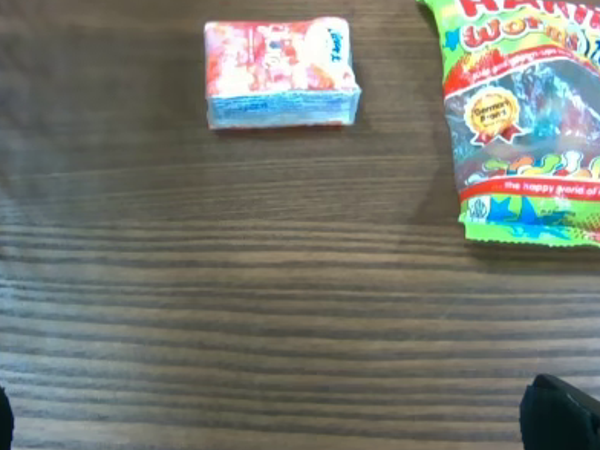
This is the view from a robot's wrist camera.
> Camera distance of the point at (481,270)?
234 mm
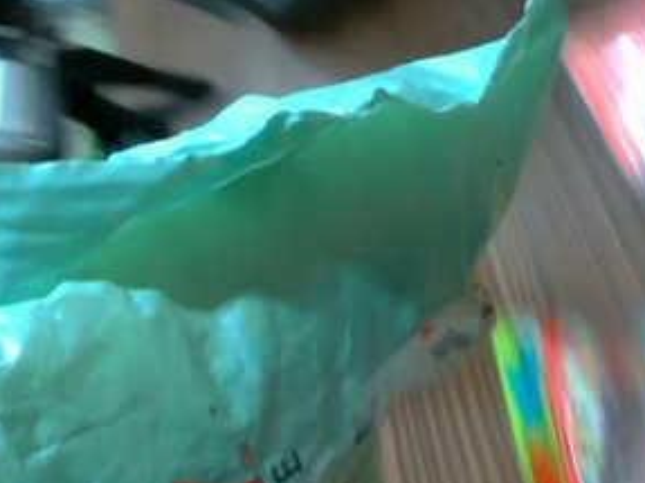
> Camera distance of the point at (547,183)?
370 mm
